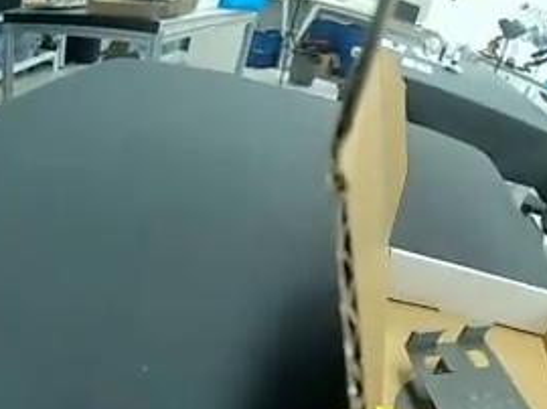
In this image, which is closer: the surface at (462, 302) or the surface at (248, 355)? surface at (248, 355)
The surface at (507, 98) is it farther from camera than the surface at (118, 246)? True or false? true
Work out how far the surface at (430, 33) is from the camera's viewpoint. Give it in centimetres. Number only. 390.7
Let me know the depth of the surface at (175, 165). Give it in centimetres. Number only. 40.4
